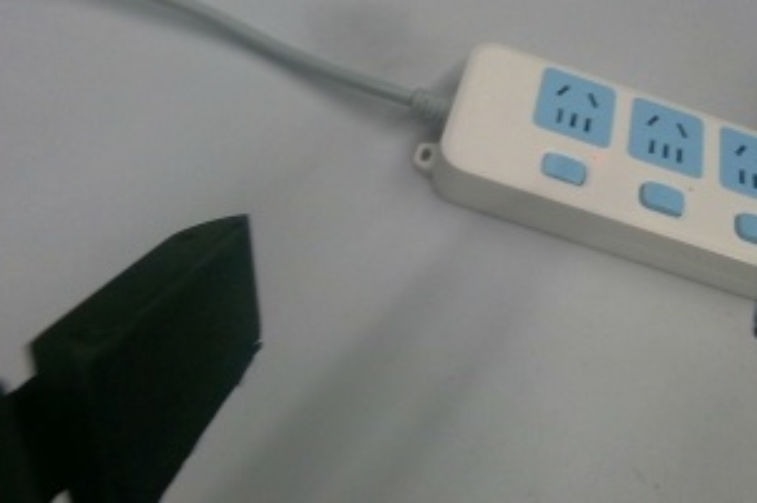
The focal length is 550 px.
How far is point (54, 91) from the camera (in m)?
0.229
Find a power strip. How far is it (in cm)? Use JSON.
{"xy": [574, 157], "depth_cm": 22.5}
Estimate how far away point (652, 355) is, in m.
0.223
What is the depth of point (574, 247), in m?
0.239
